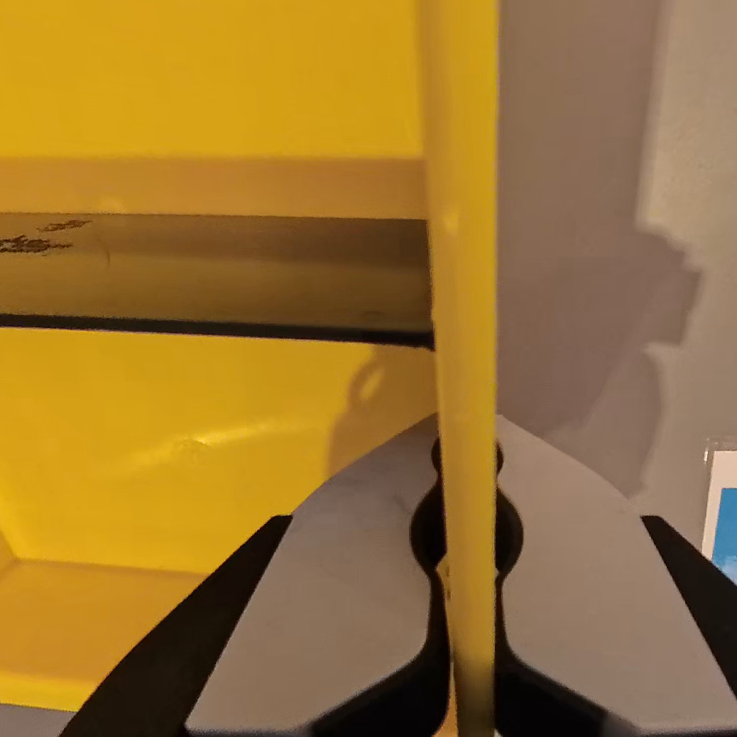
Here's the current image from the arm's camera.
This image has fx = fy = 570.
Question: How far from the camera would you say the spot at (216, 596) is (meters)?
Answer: Around 0.083 meters

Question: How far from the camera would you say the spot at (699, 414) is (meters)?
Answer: Around 0.146 meters

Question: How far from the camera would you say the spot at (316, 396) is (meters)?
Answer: Around 0.176 meters

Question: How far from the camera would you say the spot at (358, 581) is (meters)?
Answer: Around 0.081 meters

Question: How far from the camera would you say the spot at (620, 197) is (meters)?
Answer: Around 0.133 meters

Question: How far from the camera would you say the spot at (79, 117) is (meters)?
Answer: Around 0.163 meters

